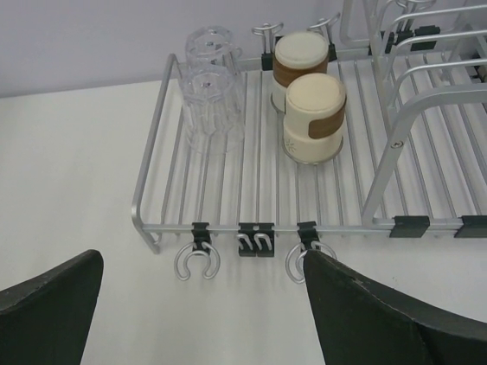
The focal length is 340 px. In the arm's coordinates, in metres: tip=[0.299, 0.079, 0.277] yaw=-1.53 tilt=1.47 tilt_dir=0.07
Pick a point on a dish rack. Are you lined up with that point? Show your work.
Dish rack: at (407, 175)
Where the gripper would land if it went straight down: (252, 363)
Offset right in the image ≈ 0.219 m
Offset up in the image ≈ 0.218 m
Image right, in the arm's axes = (cos(yaw), sin(yaw)) = (cos(-1.53), sin(-1.53)) = (0.041, -0.999)
Image up, in the arm's axes = (-sin(yaw), cos(yaw)) = (0.999, 0.041)
Move = offset right × image right + offset up × image up = 0.219 × (0.041, -0.999) + 0.218 × (0.999, 0.041) = (0.227, -0.210) m
New position = tip + move = (0.299, 0.079) + (0.227, -0.210) = (0.526, -0.131) m
Distance to move = √(0.227² + (-0.210)²) = 0.309 m
Lined up (within 0.02 m)? 0.309 ≥ 0.02, so no
